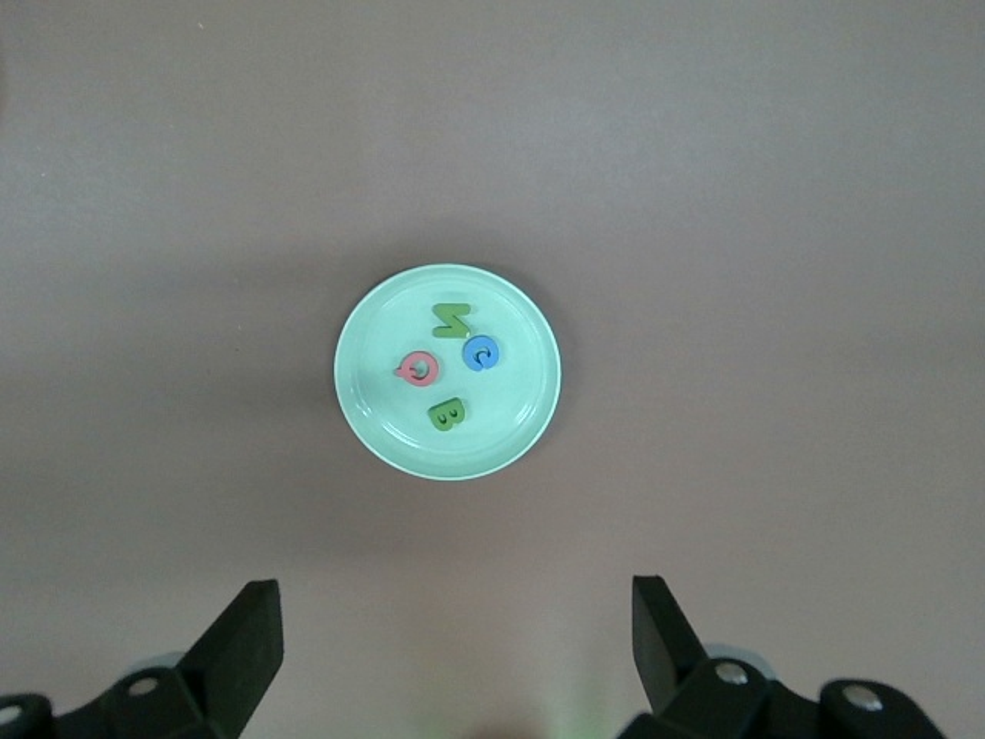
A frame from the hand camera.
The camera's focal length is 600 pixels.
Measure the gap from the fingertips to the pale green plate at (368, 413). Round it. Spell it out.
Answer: forty centimetres
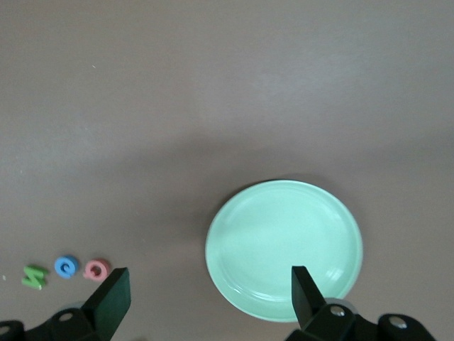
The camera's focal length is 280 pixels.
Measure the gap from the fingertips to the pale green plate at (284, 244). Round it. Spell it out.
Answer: twenty-three centimetres
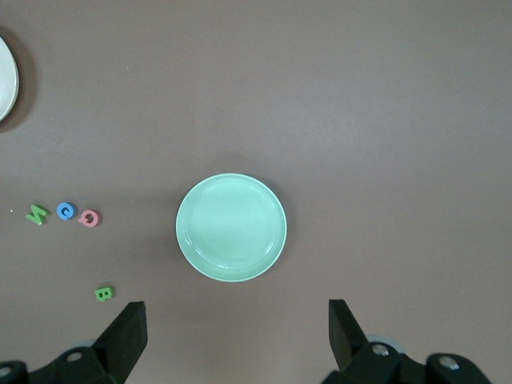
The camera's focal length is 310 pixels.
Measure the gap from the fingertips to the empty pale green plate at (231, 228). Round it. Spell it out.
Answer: forty-one centimetres
